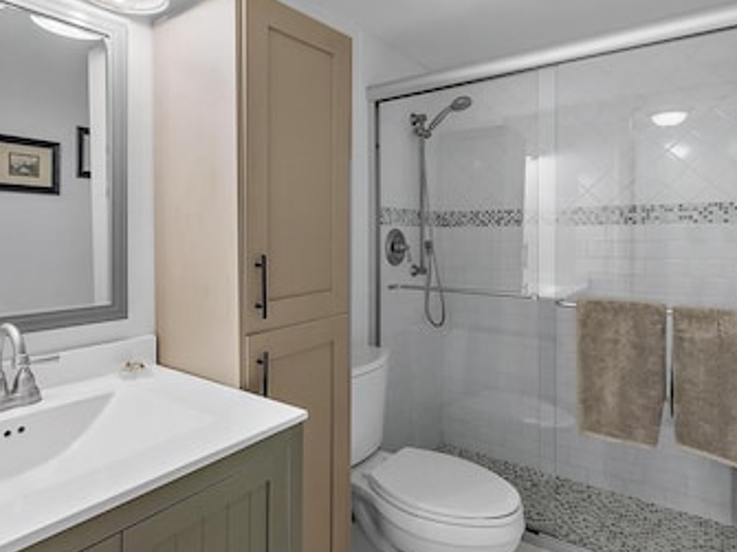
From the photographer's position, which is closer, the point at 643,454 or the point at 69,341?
the point at 69,341

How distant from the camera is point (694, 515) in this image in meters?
2.33

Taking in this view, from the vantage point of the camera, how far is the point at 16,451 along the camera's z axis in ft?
3.43

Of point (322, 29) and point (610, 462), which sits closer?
point (322, 29)

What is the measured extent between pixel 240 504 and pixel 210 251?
605 mm

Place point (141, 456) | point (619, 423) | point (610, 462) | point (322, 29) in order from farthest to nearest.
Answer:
1. point (610, 462)
2. point (619, 423)
3. point (322, 29)
4. point (141, 456)

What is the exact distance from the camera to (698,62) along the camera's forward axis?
205cm

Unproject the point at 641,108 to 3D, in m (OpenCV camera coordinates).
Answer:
(1.09, -0.68, 2.16)

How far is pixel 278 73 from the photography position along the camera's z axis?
1323 millimetres

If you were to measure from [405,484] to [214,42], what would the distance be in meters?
1.45

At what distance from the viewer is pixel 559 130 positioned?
2.27 meters

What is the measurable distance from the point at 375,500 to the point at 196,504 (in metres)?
0.95

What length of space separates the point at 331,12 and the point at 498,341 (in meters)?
1.66

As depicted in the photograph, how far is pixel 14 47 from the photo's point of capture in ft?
3.79

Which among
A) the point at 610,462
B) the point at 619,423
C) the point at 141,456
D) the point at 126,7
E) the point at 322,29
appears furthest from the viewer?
the point at 610,462

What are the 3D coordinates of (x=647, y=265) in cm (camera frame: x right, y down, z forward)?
(112, -6, 222)

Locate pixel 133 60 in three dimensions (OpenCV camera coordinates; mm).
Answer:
(-669, -612, 1389)

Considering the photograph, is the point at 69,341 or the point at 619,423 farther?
the point at 619,423

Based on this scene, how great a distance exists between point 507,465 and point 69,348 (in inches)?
79.2

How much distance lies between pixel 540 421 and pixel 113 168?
2.07 metres

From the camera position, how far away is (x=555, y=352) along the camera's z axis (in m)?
2.44

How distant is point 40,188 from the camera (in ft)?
4.01

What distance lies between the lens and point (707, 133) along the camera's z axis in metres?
2.10
